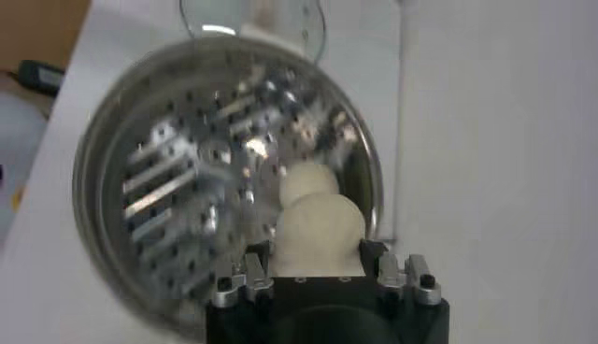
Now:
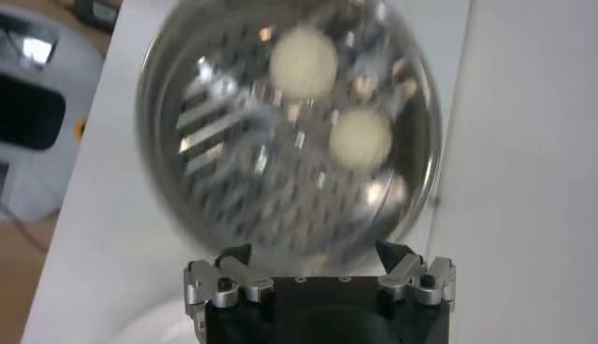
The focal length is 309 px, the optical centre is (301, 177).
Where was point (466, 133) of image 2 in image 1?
[411, 174]
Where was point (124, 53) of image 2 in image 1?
[67, 121]
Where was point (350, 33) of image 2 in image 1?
[289, 92]
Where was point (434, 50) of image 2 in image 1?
[373, 101]
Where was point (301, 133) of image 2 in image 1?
[250, 191]
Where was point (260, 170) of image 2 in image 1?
[211, 231]
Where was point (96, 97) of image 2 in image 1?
[34, 167]
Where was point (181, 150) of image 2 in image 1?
[126, 216]
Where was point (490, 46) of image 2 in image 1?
[420, 96]
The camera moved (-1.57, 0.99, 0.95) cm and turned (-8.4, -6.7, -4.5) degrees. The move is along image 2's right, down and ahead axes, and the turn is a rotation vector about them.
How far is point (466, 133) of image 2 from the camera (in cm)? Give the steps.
Same point in image 1: (411, 174)
Lens distortion: small
With the camera's turn undone = (411, 174) rotated by (8.4, 6.7, 4.5) degrees = (457, 138)
Disparity in x = 457 - 466 = -9 px, too small to triangulate
Estimated depth ~ 58.0 cm
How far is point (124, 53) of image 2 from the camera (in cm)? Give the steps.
Same point in image 1: (67, 121)
Lens distortion: small
With the camera's turn undone = (67, 121) rotated by (8.4, 6.7, 4.5) degrees = (118, 62)
Disparity in y = 62 - 53 = 9 px, too small to triangulate
Estimated depth ~ 44.2 cm
